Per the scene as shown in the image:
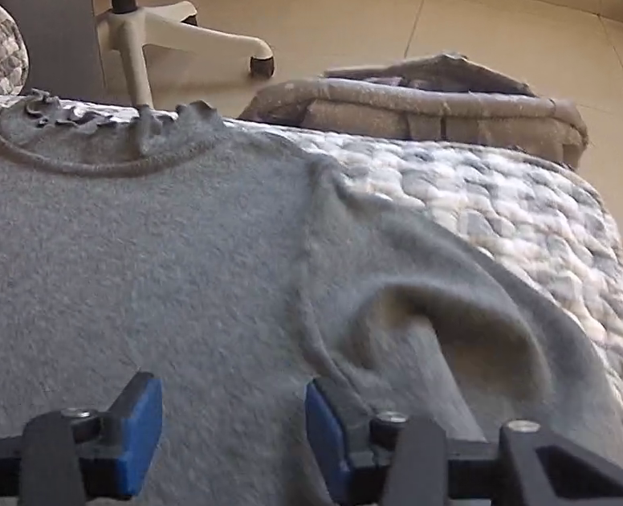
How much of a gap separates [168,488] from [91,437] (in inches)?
3.58

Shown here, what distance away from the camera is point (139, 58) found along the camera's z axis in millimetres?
1069

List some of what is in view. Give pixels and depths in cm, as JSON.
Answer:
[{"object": "grey backpack", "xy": [419, 99], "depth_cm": 39.3}]

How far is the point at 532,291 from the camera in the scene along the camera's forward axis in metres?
0.238

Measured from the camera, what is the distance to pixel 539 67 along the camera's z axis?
139.0cm

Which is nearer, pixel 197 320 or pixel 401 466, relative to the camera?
pixel 401 466

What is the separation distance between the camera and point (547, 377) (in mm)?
204

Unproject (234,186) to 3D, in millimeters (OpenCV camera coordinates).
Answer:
(-37, -32, 286)

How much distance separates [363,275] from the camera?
0.767 feet

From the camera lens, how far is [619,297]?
263 millimetres

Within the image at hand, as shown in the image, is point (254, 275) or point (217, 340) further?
point (254, 275)

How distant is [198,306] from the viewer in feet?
0.751

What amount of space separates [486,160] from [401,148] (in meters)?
0.051

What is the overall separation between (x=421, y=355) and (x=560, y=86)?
133.3 centimetres

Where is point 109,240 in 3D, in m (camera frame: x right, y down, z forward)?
(-0.090, -0.006, 0.256)

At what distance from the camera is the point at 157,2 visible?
159.5cm

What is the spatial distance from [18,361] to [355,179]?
0.182m

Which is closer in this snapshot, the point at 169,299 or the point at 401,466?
the point at 401,466
